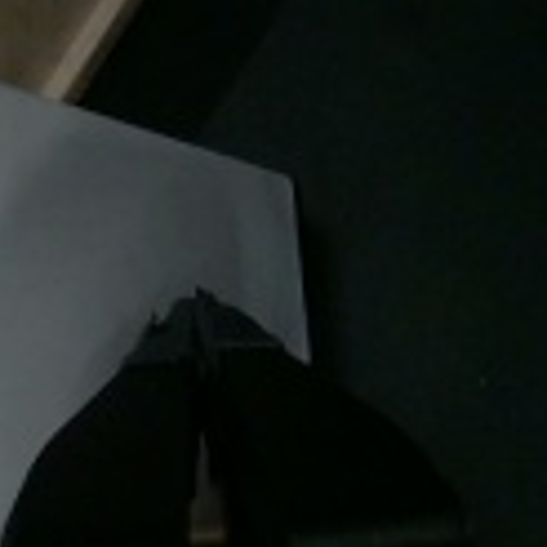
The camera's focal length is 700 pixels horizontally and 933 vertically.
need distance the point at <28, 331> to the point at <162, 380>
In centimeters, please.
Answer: 3.4cm
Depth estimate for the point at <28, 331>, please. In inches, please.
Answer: 4.9in
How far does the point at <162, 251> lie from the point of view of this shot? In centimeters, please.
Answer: 14.9cm
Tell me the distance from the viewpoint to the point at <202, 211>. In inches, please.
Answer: 6.3in
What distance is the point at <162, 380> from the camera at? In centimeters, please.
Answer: 10.4cm
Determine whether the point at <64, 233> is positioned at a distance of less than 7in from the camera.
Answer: yes
